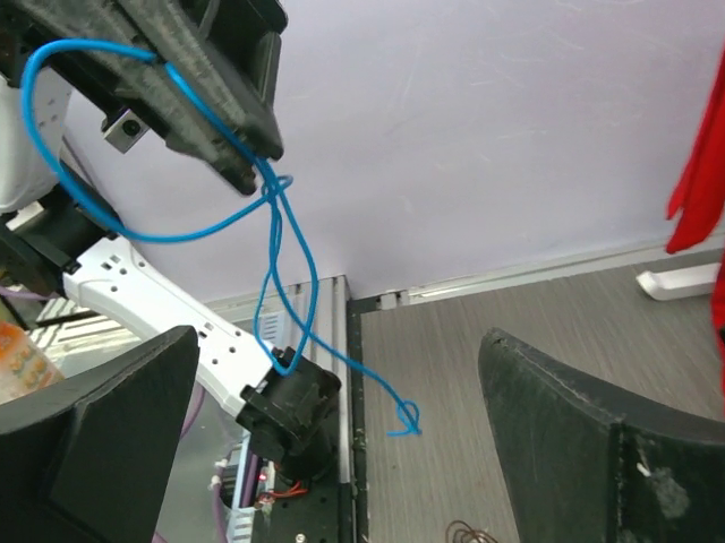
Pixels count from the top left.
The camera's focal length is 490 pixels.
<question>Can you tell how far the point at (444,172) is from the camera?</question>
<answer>approx. 66.7 cm</answer>
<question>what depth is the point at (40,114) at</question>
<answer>approx. 31.4 cm</answer>
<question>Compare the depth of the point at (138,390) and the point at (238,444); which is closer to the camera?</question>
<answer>the point at (138,390)</answer>
